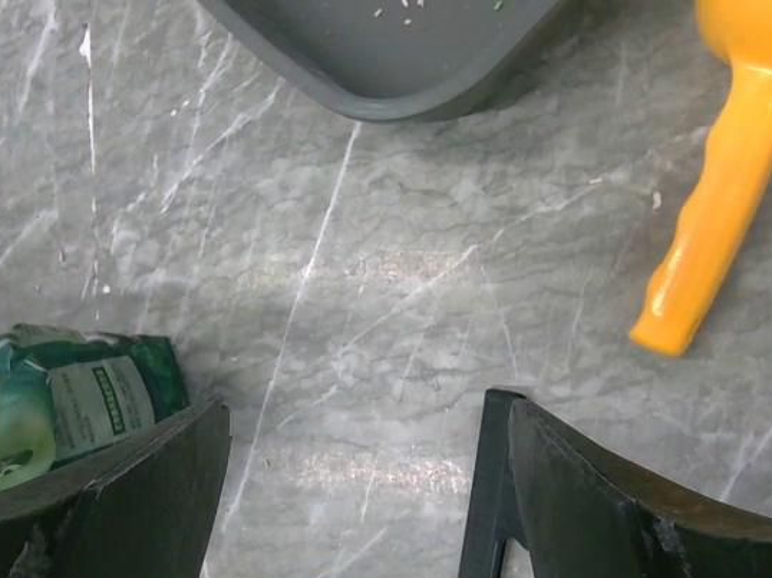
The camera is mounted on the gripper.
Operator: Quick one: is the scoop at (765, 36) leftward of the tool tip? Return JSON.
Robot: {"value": false}
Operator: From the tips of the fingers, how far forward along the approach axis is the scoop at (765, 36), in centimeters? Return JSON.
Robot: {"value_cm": 12.8}
